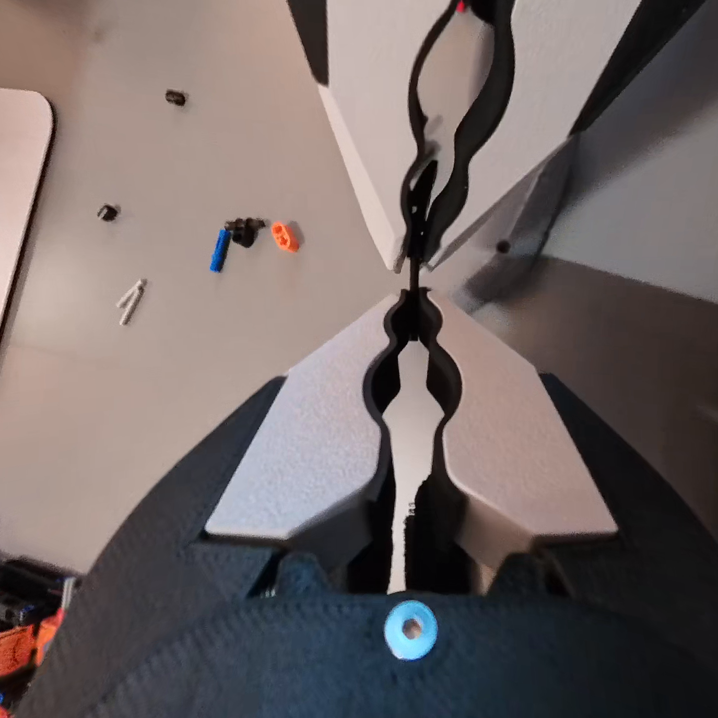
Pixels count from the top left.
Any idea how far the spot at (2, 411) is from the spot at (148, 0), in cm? 28.7 cm
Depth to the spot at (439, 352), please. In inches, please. 3.9 in
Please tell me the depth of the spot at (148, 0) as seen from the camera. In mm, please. 279 mm
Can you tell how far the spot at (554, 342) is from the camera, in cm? 16.4 cm
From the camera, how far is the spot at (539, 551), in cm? 6.0 cm
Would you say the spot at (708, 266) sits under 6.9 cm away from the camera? Nope
